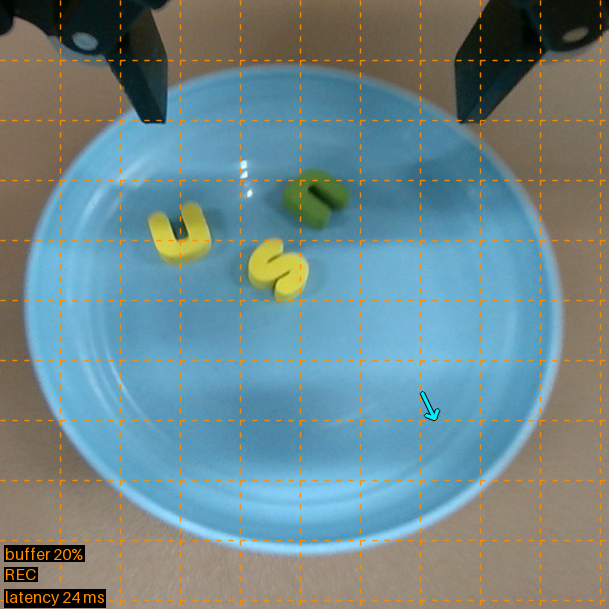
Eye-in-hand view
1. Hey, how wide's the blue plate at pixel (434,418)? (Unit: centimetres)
Approx. 19.4 centimetres
